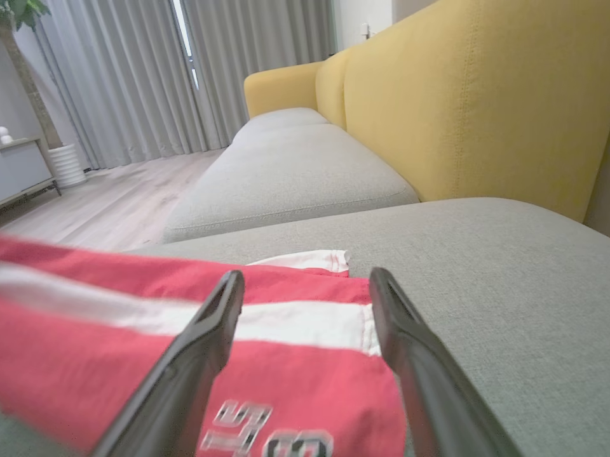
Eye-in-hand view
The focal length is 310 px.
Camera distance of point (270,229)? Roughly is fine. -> around 0.44 m
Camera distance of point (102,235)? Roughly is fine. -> around 1.61 m
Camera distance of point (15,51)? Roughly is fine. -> around 2.58 m
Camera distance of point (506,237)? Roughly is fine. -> around 0.34 m
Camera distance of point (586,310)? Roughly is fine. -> around 0.23 m
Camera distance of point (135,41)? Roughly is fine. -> around 3.22 m
